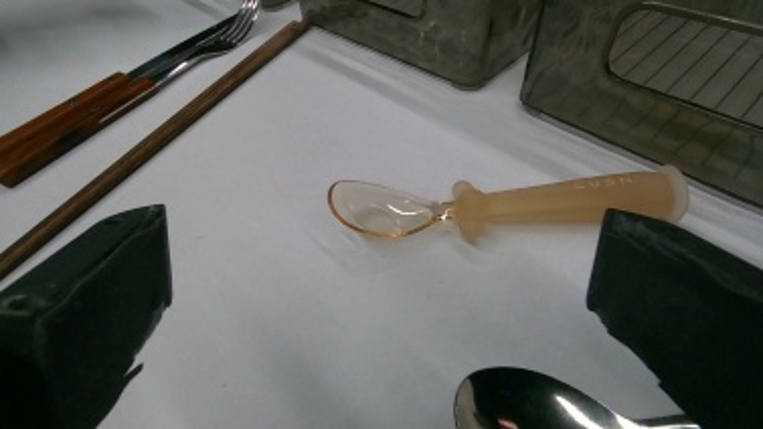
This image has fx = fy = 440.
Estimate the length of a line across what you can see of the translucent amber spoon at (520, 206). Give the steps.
Physical size ~ 12.8 cm
Edges: (335, 214), (687, 199)
Size in the image = sqrt((687 - 335)**2 + (214 - 199)**2) = 352 px
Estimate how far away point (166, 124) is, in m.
0.242
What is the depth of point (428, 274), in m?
0.160
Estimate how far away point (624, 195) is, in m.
0.158
